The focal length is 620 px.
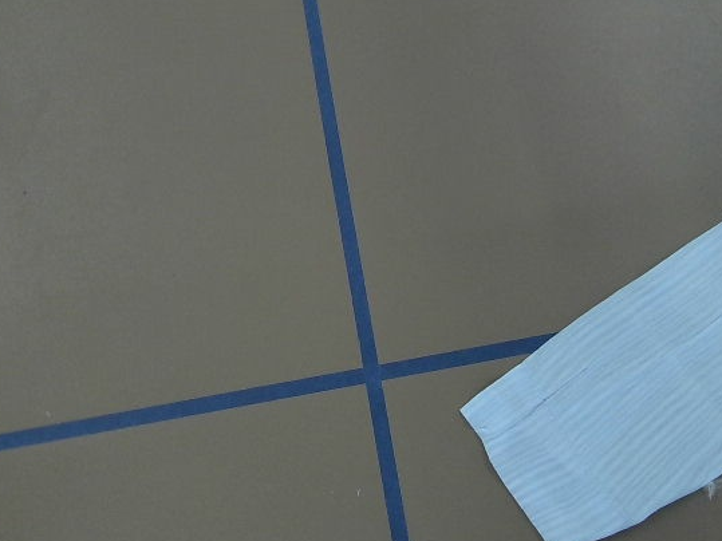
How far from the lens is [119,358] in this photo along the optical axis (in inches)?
15.62

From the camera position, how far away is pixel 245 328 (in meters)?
0.397

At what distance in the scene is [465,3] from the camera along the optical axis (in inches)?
17.40

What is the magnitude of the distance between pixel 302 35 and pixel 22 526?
0.362 metres

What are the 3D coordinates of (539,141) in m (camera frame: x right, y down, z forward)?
(0.120, -0.087, 0.416)

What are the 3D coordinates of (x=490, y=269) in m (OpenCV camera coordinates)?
(0.084, 0.000, 0.398)

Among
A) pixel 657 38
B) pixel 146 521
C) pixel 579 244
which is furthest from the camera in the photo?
pixel 657 38

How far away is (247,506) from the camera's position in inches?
14.68

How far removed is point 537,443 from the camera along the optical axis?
0.371 m

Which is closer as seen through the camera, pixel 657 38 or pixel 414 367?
pixel 414 367

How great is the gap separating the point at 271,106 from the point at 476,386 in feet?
0.762

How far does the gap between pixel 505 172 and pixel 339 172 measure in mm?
111

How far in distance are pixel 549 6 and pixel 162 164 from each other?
0.957 ft

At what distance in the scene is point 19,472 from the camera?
1.260ft

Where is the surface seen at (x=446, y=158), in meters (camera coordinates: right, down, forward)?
(0.058, -0.075, 0.416)

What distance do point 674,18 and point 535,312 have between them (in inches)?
9.35

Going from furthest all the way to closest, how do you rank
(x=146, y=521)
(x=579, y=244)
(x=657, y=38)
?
1. (x=657, y=38)
2. (x=579, y=244)
3. (x=146, y=521)

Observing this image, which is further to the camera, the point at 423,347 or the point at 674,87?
the point at 674,87

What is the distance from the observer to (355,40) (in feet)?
1.441

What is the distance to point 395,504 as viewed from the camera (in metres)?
0.369

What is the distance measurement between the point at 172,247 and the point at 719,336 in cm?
35.3

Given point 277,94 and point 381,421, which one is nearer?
point 381,421

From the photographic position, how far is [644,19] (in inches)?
17.04
